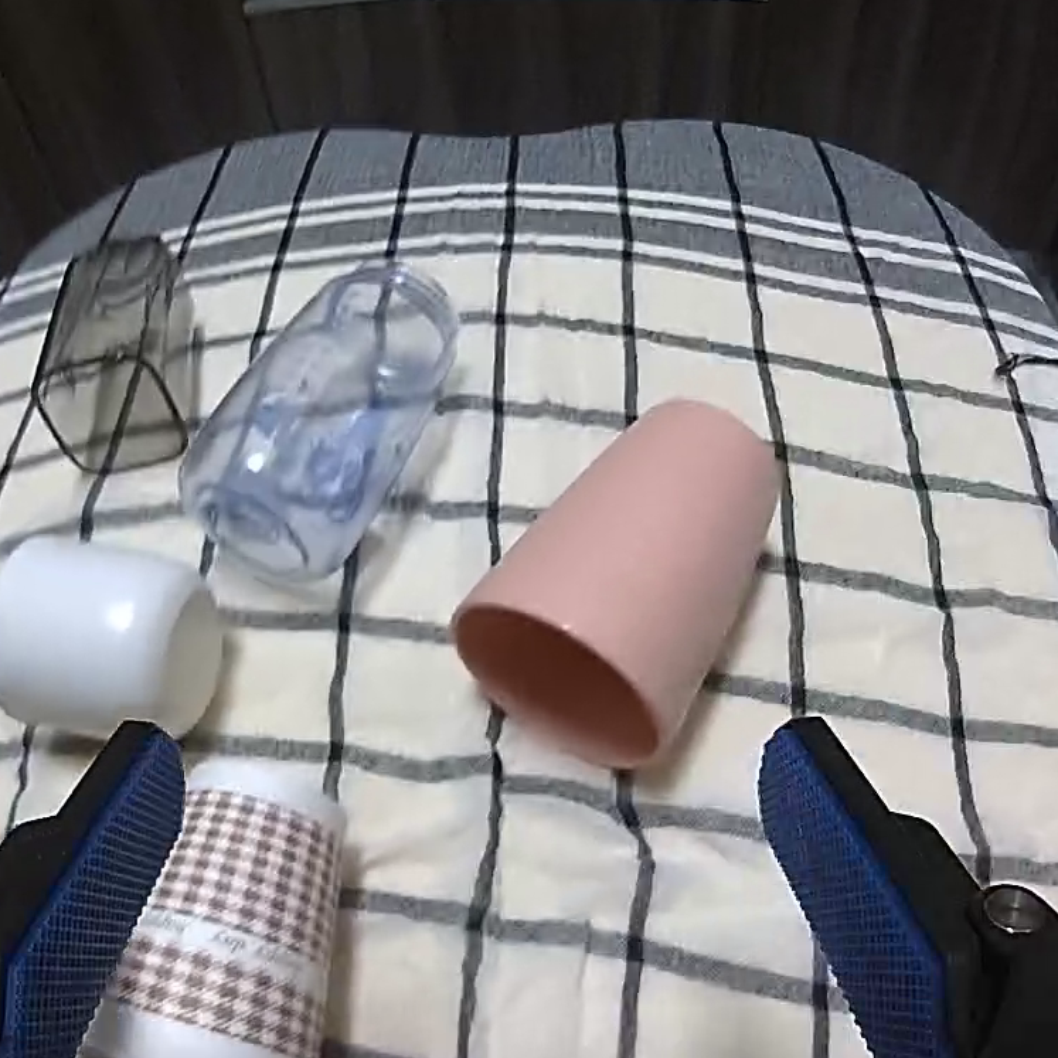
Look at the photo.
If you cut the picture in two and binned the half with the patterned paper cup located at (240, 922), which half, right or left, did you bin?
left
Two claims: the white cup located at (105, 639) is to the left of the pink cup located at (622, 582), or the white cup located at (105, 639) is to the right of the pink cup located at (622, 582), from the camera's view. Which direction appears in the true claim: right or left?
left
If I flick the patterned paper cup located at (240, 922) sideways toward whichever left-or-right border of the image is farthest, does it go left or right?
right
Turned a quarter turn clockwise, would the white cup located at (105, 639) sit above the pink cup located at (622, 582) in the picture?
yes
